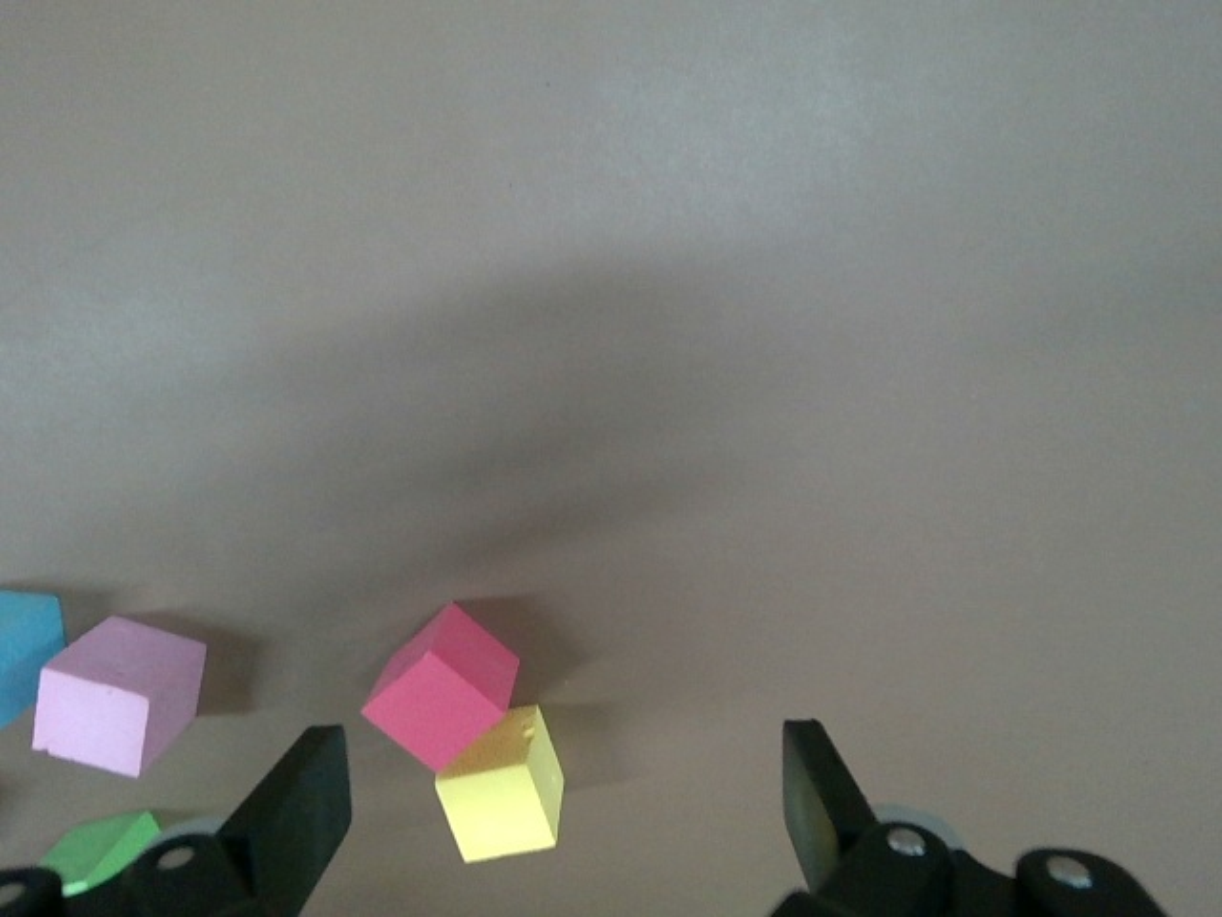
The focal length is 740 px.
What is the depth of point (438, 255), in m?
0.399
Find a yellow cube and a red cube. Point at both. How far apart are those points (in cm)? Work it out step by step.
Yellow cube: at (501, 784), depth ≈ 43.3 cm
Red cube: at (442, 684), depth ≈ 41.3 cm
Offset in the image plane ≈ 7.1 cm
Depth offset = 43.3 - 41.3 = 2.0 cm
Total distance = √(offset in the image plane² + depth offset²) = √(7.1² + 2.0²) = 7.4 cm
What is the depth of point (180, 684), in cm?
45.8
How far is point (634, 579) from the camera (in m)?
0.454
